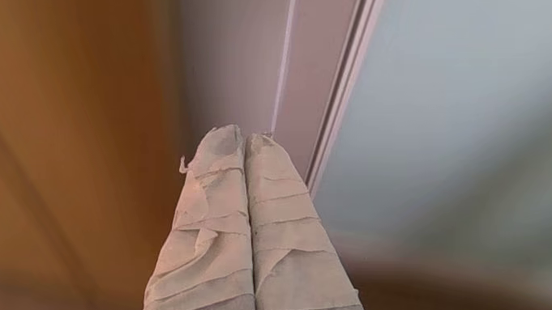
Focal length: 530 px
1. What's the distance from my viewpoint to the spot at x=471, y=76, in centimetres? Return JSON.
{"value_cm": 53.5}
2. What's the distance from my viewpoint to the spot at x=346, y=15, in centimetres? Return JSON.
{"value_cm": 43.3}
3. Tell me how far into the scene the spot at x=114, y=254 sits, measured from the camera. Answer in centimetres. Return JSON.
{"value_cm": 66.0}
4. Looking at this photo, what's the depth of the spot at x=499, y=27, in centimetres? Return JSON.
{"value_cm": 48.3}
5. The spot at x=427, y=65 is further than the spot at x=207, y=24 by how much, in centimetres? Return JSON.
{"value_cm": 8.5}
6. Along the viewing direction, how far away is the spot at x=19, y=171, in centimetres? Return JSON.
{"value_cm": 49.0}
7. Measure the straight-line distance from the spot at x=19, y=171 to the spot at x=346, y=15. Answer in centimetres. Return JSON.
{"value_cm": 33.6}
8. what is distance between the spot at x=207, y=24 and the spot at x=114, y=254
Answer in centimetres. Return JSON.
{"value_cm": 35.6}
